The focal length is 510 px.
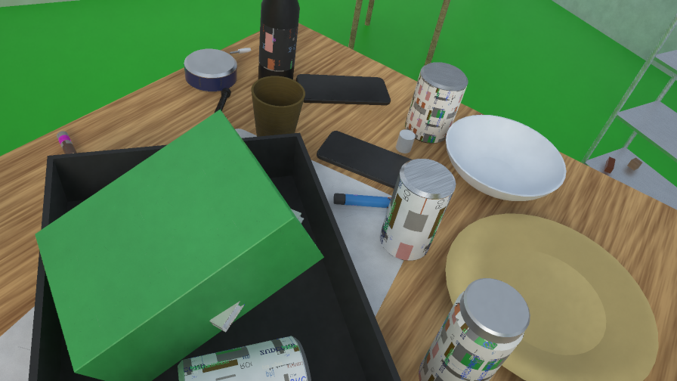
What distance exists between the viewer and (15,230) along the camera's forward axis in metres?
0.600

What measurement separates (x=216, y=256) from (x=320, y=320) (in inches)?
7.37

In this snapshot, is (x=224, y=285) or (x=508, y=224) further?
(x=508, y=224)

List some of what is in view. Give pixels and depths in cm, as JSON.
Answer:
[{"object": "phone", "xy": [362, 158], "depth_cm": 76.8}, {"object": "battery", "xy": [66, 143], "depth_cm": 69.2}, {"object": "bolt", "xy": [223, 98], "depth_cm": 81.4}, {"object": "box", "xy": [170, 254], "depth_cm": 44.1}]

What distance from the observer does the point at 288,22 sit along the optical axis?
0.784 m

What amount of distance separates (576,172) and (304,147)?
1.525ft

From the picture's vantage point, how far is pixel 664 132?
1965 millimetres

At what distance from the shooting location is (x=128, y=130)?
0.748 meters

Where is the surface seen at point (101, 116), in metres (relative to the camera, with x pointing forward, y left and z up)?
(0.761, 0.352, 0.109)

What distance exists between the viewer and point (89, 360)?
0.411 metres

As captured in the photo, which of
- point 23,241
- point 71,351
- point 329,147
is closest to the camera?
point 71,351

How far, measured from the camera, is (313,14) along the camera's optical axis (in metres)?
2.795

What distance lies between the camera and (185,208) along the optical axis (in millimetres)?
461

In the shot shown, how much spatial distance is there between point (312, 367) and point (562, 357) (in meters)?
0.286

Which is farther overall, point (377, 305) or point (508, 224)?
point (508, 224)

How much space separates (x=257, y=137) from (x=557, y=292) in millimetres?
431

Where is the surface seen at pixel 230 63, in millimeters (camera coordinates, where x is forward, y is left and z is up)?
(846, 178, 209)

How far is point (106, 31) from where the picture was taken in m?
2.384
